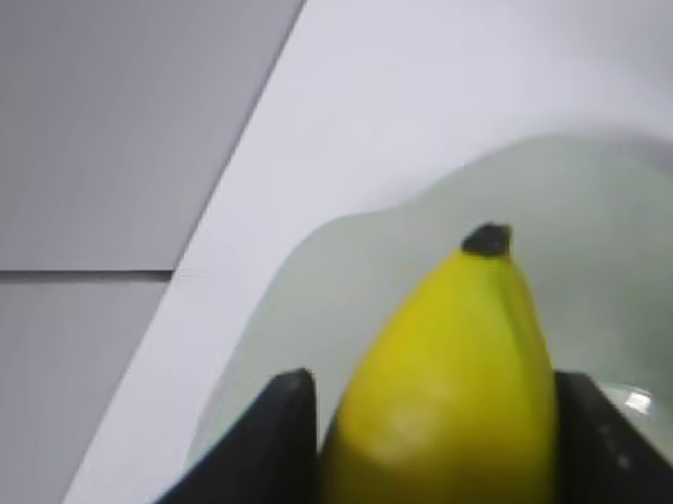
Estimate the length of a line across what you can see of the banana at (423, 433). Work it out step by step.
Physical span ≈ 2.9 cm
Edge pixels: (330, 431), (555, 438)
Span in the image = sqrt((555 - 330)^2 + (438 - 431)^2) = 225 px
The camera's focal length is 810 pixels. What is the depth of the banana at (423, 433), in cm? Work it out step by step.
Distance from the camera = focal length * physical span / span in the image = 810 * 2.9 / 225 = 10.4 cm
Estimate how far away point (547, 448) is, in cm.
10.3
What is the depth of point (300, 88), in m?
0.284
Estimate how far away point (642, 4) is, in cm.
23.0
